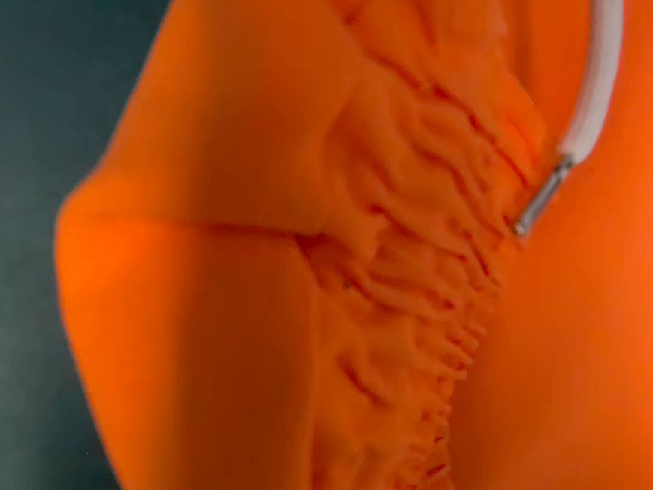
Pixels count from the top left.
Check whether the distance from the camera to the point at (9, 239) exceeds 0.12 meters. Nope
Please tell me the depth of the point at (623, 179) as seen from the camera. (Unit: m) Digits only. 0.133
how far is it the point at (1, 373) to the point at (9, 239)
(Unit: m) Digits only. 0.026
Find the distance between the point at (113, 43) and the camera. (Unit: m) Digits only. 0.106
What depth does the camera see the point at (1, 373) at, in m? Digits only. 0.095
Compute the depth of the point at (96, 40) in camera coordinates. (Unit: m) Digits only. 0.105
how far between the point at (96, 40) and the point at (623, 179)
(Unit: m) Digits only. 0.126
